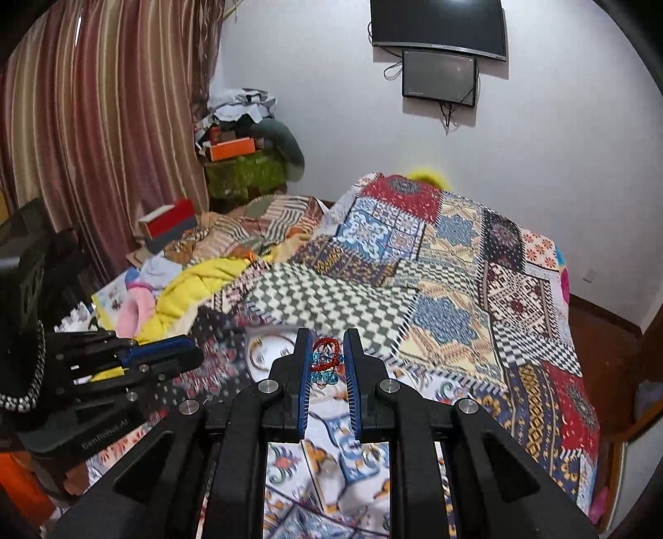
<question>which is deeper the point at <266, 296> or the point at <197, 209>
1. the point at <197, 209>
2. the point at <266, 296></question>
<answer>1. the point at <197, 209></answer>
<question>Is the point at <199, 122> out past 400 centimeters from the camera?
1. No
2. Yes</question>
<answer>1. No</answer>
<question>How far off is the point at <476, 224> from whoever took this picture?
1. 382 centimeters
2. 116 centimeters
3. 64 centimeters
4. 210 centimeters</question>
<answer>3. 64 centimeters</answer>
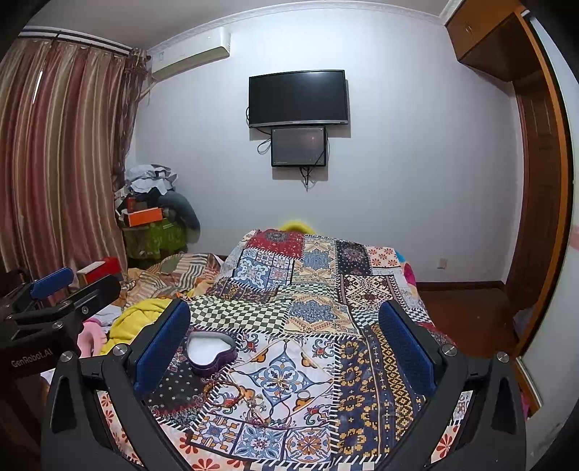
<question>which is deeper the point at <117, 286> or the point at <392, 244>
1. the point at <392, 244>
2. the point at <117, 286></question>
<answer>1. the point at <392, 244></answer>
<question>How far off is the point at <239, 150> from whoever took this picture?
1. 78 centimeters
2. 165 centimeters
3. 347 centimeters</question>
<answer>2. 165 centimeters</answer>
